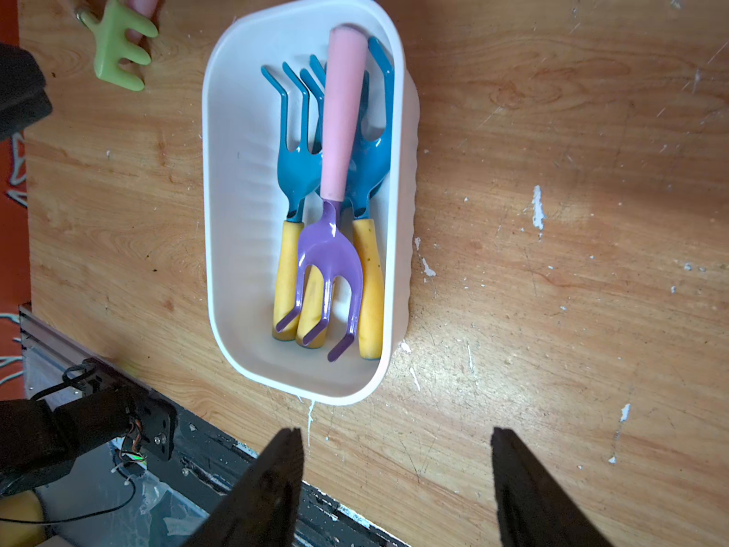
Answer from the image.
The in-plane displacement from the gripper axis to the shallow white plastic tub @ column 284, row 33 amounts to 0.086 m left and 0.130 m up.
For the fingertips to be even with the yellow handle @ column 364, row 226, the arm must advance 0.162 m.
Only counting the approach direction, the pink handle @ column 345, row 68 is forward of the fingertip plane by 0.175 m.
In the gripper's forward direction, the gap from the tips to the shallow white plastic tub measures 0.202 m.
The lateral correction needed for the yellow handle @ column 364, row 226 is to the left.
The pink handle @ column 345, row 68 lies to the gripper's left.
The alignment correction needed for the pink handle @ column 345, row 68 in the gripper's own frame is 0.039 m left and 0.108 m up.
